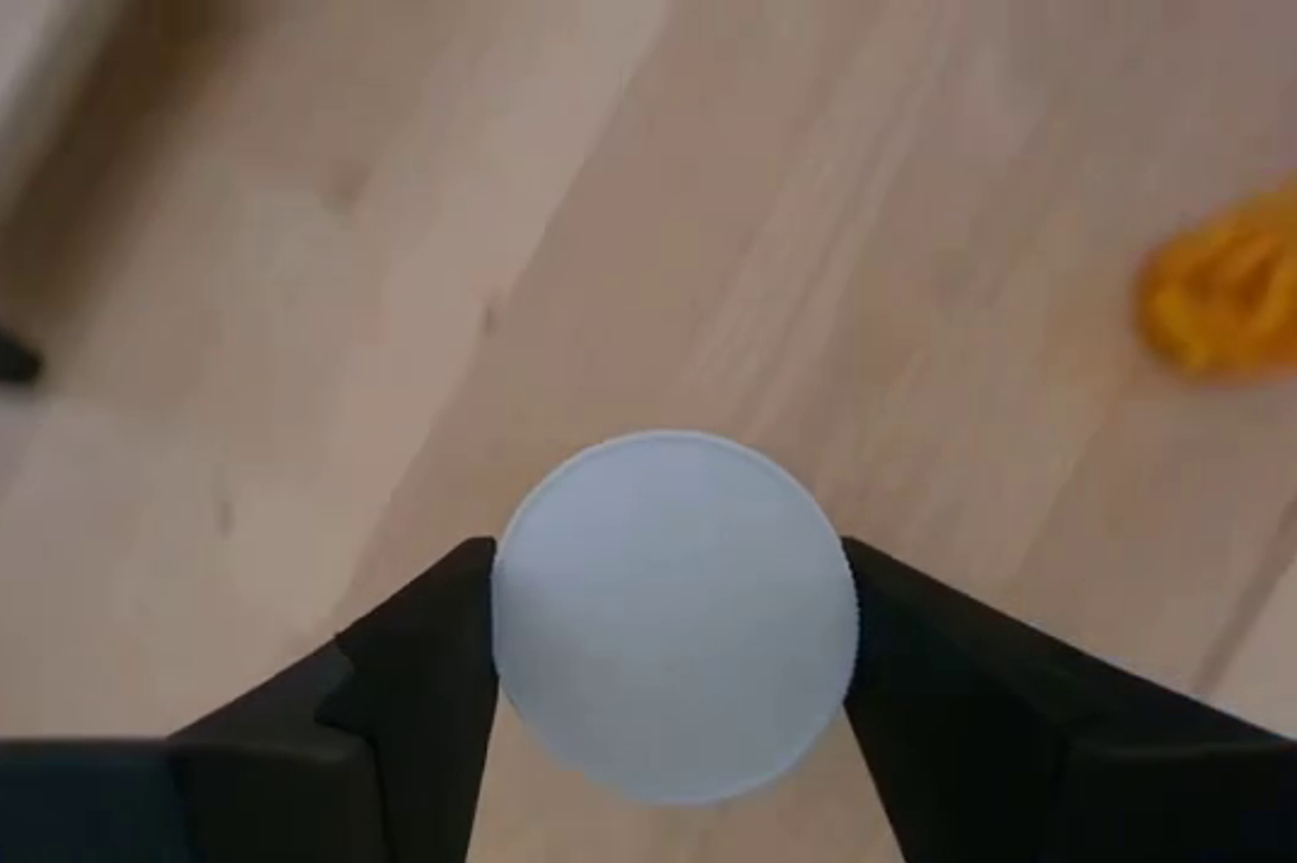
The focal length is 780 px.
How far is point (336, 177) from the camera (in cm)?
19.8
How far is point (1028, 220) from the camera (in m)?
0.19
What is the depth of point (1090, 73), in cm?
18.6
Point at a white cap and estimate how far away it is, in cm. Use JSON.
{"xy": [673, 613], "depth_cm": 9.0}
